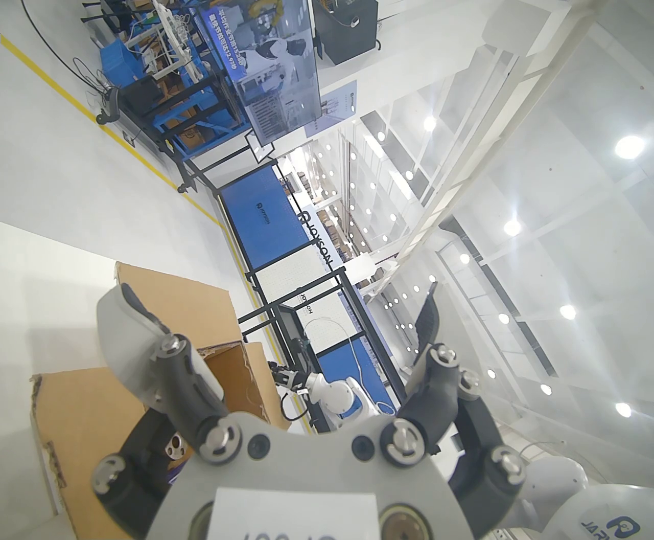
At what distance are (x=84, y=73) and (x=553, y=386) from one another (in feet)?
27.65

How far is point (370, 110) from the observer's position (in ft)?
12.32

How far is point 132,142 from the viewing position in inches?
82.33

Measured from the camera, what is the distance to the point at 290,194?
3633mm

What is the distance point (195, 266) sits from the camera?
2.23 metres

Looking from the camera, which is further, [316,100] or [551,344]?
[551,344]

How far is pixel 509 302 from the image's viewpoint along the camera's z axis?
5.05 m

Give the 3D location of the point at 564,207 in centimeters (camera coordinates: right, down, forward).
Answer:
(418.2, -110.2, 377.6)

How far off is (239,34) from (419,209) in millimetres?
4587

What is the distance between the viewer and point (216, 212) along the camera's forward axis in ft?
11.29

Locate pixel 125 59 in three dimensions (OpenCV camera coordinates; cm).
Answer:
(-184.7, -211.7, 219.5)

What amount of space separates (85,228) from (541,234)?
19.895ft

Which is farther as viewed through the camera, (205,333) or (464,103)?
(464,103)

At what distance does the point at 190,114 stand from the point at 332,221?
3.64 meters

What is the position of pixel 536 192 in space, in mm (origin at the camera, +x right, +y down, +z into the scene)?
(3948, -1441, 4082)

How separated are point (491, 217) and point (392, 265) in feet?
7.22

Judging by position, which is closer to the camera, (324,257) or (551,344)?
(324,257)

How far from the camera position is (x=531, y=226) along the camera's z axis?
4256 millimetres

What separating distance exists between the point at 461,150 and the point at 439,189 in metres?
0.78

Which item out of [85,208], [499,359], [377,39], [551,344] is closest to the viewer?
[85,208]

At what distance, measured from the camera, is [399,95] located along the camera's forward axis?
3719mm

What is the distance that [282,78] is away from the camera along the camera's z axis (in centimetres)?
220.2

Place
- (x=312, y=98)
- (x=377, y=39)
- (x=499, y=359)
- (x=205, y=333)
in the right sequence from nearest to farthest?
1. (x=205, y=333)
2. (x=312, y=98)
3. (x=377, y=39)
4. (x=499, y=359)
